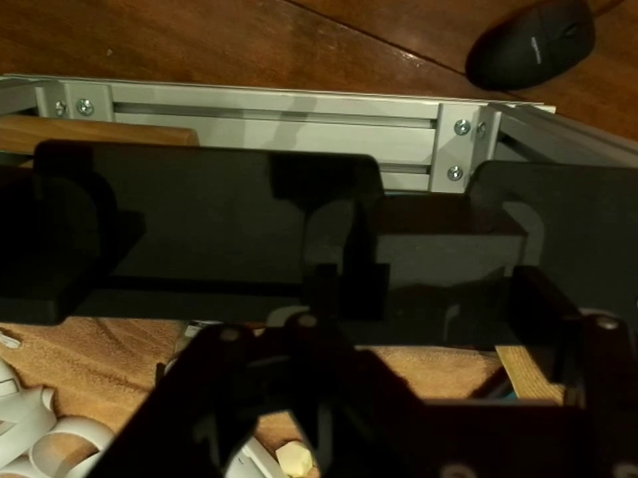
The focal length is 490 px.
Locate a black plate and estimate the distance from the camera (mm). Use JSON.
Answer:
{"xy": [602, 225], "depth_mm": 210}

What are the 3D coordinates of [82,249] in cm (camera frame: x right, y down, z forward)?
(-9.6, 0.4, 20.0)

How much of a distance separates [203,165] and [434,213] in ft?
0.311

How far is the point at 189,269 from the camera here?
21.7 centimetres

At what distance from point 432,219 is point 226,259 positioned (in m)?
0.091

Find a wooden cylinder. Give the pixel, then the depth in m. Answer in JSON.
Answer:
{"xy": [90, 130], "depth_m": 0.295}

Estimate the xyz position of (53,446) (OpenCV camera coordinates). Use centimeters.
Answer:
(-31.0, 24.3, 57.9)

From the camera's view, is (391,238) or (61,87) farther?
(61,87)

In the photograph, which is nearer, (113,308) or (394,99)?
(113,308)

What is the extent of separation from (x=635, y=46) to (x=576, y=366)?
0.446 metres

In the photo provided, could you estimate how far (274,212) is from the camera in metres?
0.208

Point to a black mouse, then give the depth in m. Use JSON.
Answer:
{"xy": [532, 46], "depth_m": 0.400}

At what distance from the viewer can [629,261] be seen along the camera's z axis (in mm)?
216

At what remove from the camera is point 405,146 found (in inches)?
16.69

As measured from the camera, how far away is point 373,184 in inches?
8.02

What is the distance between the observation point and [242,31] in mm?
426

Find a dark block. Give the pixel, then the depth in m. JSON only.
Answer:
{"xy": [449, 259], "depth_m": 0.169}

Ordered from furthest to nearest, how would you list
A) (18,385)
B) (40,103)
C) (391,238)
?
(18,385)
(40,103)
(391,238)

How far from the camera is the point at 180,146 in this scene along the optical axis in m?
0.200

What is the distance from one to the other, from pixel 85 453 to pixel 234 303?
1.607 feet

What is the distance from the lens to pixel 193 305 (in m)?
0.215
